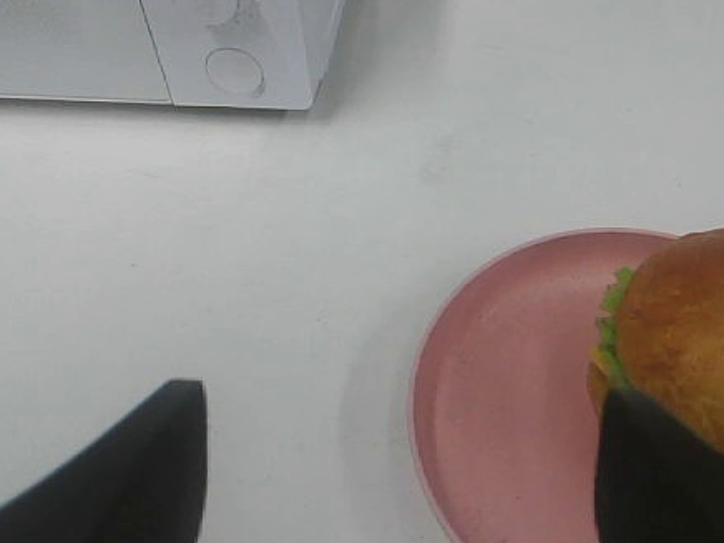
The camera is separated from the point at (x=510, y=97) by 54 centimetres.
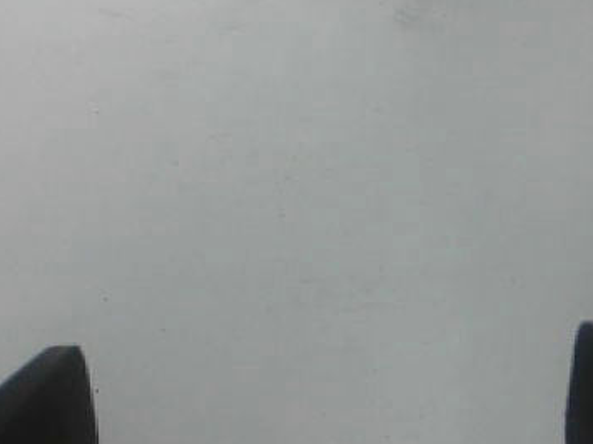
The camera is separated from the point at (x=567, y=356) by 37 centimetres.
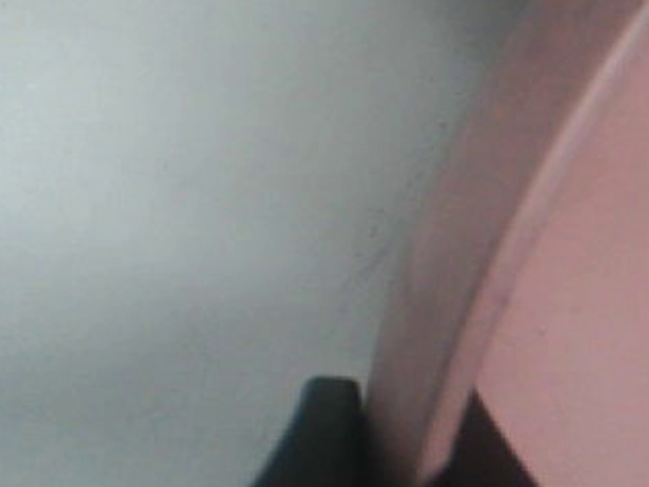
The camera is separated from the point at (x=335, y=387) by 12 centimetres.
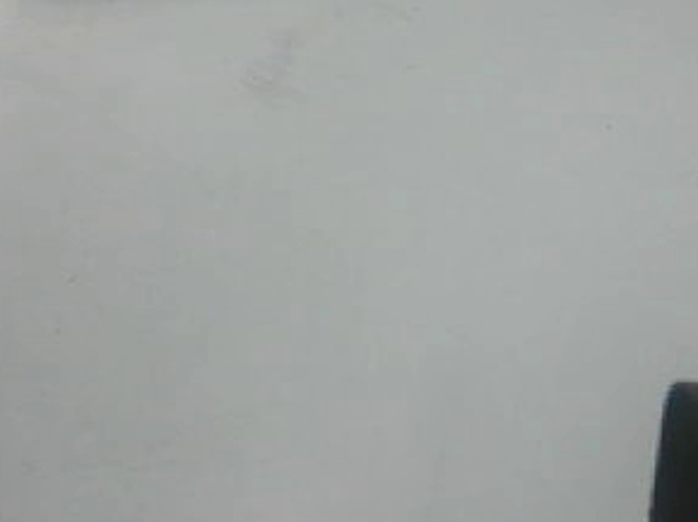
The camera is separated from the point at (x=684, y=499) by 12 centimetres.
